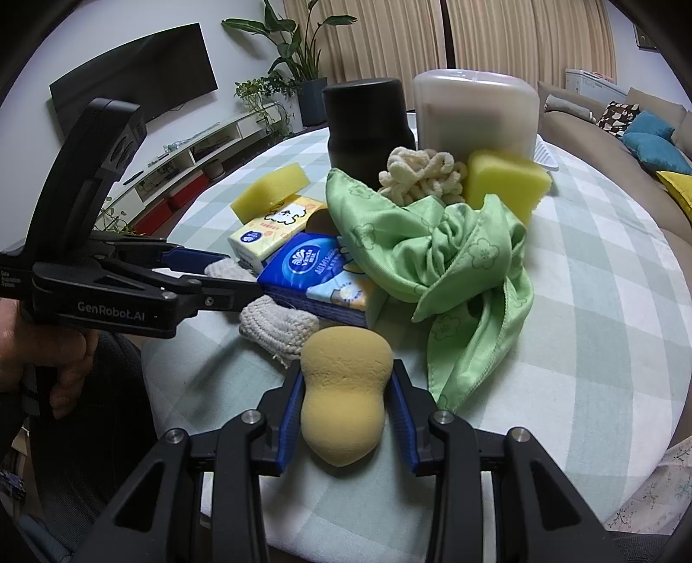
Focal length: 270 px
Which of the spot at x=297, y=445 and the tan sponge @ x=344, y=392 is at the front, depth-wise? The tan sponge @ x=344, y=392 is closer.
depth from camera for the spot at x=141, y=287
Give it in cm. Depth: 9.1 centimetres.
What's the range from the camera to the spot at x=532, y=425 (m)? It's about 0.093 metres away.
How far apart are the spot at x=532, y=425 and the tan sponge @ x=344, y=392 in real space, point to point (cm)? Somewhere around 9.3 centimetres.
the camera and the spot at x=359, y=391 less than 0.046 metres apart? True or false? False.
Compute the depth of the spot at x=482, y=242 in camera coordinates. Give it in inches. It's roughly 3.7 inches from the lens.
